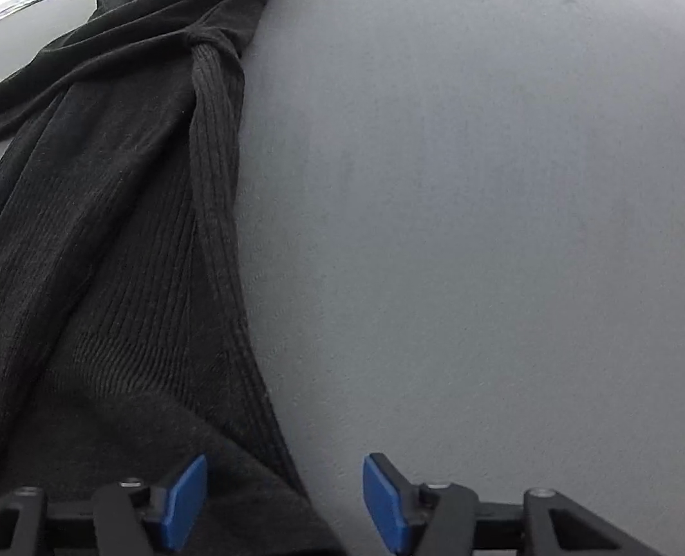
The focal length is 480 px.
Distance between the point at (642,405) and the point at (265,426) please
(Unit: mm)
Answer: Straight line: 167 millimetres.
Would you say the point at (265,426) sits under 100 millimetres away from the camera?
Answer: No.
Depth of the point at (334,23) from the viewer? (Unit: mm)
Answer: Depth: 353 millimetres.
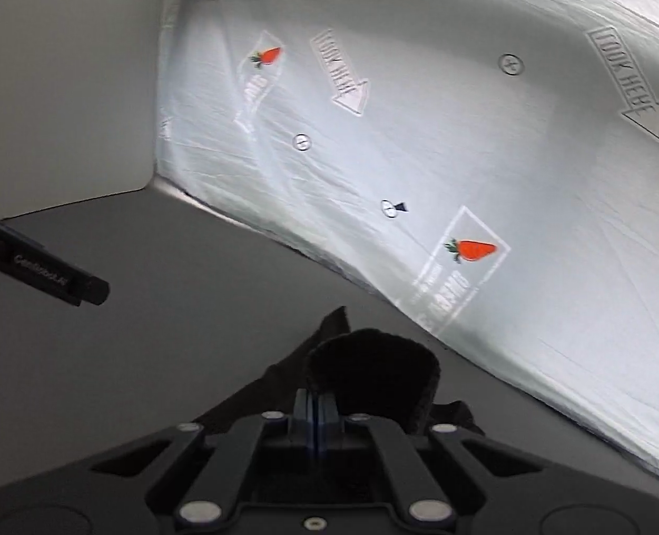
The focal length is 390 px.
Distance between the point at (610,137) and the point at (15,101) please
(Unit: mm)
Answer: Straight line: 899 millimetres.
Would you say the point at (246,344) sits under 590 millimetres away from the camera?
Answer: Yes.
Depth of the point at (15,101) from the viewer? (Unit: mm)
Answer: Depth: 486 millimetres.
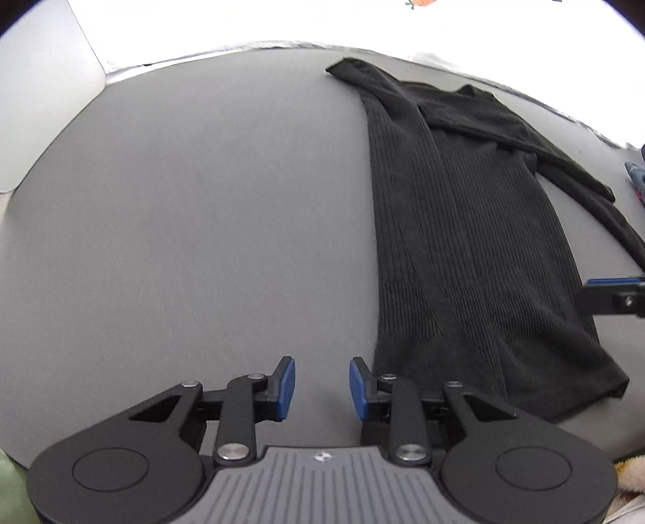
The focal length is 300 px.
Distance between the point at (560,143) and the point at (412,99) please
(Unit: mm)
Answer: Straight line: 335 millimetres.
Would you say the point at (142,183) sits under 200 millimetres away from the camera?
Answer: No.
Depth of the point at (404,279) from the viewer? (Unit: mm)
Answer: Depth: 212 millimetres.
